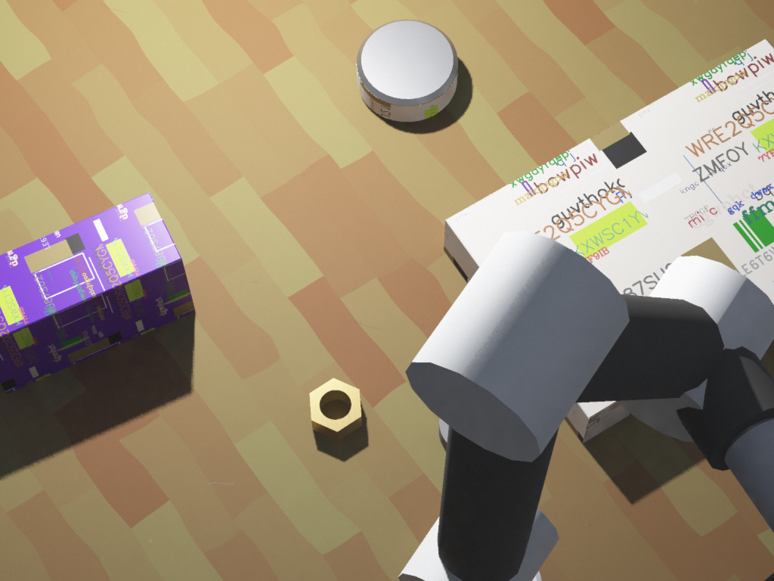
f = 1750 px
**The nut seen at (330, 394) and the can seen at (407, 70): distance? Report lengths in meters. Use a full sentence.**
The segment joining the nut seen at (330, 394) and the can seen at (407, 70) has a length of 0.3 metres.

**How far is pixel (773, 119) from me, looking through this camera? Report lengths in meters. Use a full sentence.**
Pixel (773, 119) lies at roughly 1.4 metres from the camera.

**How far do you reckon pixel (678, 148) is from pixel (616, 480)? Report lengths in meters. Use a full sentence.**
The distance separating pixel (678, 148) and pixel (616, 480) is roughly 0.3 metres.

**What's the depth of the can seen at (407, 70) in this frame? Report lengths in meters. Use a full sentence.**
The can seen at (407, 70) sits 1.5 metres from the camera.

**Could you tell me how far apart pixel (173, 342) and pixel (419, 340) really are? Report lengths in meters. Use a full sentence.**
From pixel (173, 342) to pixel (419, 340) it is 0.2 metres.

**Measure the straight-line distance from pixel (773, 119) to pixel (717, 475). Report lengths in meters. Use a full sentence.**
The Euclidean distance from pixel (773, 119) to pixel (717, 475) measures 0.3 metres.

